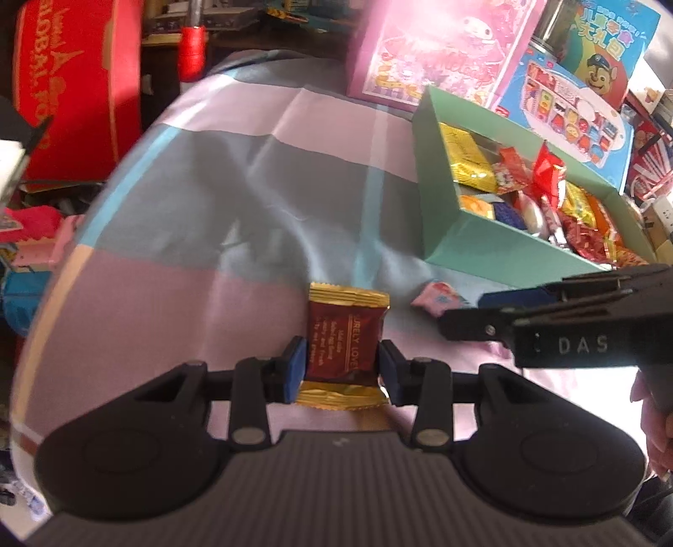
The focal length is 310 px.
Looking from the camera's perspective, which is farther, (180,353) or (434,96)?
(434,96)

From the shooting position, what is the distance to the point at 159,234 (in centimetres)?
19.6

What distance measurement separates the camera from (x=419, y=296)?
21.2 centimetres

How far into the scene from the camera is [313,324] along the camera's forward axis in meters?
0.166

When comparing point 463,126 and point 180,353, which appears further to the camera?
point 463,126

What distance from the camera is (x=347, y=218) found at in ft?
0.795

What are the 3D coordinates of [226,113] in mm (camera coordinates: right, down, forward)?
(-124, -173, 299)

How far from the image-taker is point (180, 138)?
26.1cm

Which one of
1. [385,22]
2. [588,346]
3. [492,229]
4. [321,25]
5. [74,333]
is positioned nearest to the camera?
[588,346]

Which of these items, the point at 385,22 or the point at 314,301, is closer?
the point at 314,301

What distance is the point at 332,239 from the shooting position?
8.96 inches

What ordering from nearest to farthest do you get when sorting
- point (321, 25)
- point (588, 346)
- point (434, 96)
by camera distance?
1. point (588, 346)
2. point (434, 96)
3. point (321, 25)

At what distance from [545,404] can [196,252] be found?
0.671 ft

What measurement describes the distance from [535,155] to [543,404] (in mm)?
437

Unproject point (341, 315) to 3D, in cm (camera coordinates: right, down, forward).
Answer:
(0.1, 2.5, 16.9)

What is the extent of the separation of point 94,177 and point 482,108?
0.674 m

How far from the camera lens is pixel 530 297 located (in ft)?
0.571

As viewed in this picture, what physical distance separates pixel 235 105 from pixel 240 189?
0.154m

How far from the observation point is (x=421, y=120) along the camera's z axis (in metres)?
0.325

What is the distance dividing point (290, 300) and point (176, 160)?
173 mm

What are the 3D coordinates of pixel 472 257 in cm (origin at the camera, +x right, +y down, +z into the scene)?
(10.2, -0.9, 22.4)

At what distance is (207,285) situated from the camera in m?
0.183

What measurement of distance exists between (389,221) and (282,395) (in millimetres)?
181
